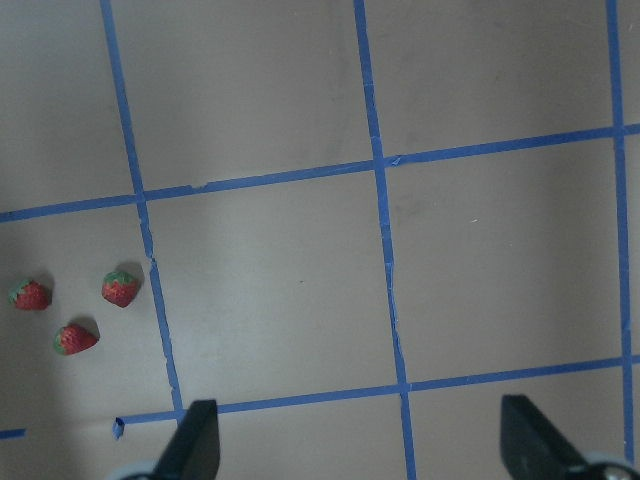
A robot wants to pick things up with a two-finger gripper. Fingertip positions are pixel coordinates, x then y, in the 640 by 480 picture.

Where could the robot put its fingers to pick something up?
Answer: [[62, 316], [91, 357]]

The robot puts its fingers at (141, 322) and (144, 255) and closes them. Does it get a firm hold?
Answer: No

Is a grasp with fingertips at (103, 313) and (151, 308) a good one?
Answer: No

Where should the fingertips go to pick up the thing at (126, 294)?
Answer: [[100, 287], [147, 288]]

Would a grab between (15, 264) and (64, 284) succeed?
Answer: No

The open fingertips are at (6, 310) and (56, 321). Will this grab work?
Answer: No

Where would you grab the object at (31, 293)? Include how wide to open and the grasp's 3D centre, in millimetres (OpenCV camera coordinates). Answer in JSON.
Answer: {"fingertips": [[24, 270], [47, 318]], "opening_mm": 55, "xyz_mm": [-295, 55, 479]}

